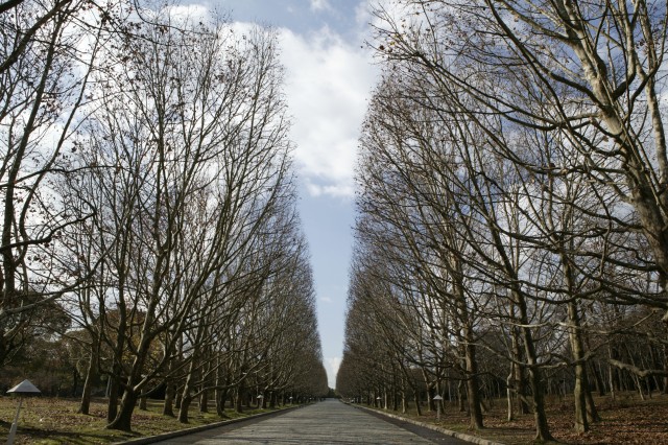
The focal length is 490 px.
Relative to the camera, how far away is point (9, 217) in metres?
8.46

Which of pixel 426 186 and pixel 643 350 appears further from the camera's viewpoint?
pixel 643 350

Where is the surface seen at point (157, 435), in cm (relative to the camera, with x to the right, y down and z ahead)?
(-541, 649, 1488)

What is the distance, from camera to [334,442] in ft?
49.2

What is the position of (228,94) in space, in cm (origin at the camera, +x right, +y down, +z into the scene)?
(-285, -344, 1310)

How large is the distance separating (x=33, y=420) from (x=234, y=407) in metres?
28.5

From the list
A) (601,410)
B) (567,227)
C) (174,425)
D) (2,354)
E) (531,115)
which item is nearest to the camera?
(531,115)

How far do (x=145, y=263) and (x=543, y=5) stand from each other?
1281 cm

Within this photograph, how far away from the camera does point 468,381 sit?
18984 mm

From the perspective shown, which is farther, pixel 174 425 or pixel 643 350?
pixel 643 350

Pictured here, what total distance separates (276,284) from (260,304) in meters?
4.59

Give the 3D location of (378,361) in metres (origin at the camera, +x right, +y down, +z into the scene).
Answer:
(3.64, 11.43, 39.94)

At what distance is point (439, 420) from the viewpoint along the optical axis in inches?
1044

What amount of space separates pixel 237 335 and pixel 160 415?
5.48 m

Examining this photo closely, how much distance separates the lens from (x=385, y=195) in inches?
420

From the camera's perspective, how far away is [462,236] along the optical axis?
706 cm

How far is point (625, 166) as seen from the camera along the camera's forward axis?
5.66 metres

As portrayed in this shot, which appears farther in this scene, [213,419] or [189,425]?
[213,419]

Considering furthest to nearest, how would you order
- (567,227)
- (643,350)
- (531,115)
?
(643,350) → (567,227) → (531,115)

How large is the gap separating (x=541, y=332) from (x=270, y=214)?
14533 millimetres

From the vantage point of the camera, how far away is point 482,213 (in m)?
7.12

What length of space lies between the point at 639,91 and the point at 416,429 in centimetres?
2020

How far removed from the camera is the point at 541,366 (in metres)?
9.76
